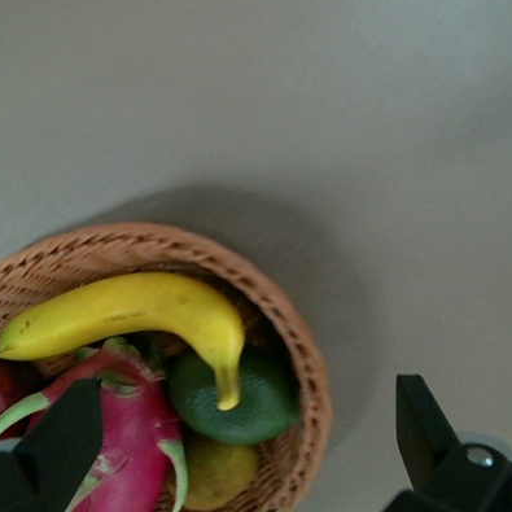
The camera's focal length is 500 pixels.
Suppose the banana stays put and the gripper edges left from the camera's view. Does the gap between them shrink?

yes

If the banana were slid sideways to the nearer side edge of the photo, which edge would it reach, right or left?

left

